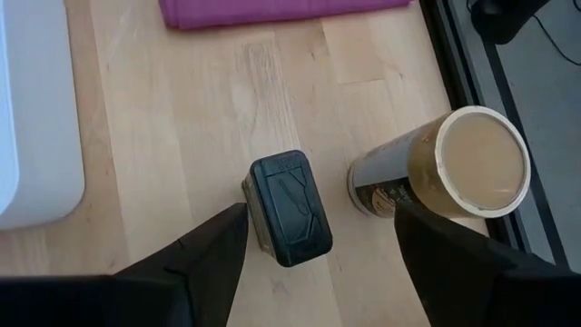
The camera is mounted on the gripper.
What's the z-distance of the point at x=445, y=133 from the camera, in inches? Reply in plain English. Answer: The depth of the point at x=445, y=133 is 5.8 inches.
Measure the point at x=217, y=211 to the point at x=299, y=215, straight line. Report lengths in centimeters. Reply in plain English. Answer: A string stretched from the point at x=217, y=211 to the point at x=299, y=215 would measure 9.1 centimeters.
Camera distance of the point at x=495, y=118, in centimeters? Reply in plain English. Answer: From the viewpoint of this photo, the point at x=495, y=118 is 15.4 centimeters away.
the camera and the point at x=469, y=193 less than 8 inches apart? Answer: Yes
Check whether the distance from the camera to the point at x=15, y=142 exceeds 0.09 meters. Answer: Yes
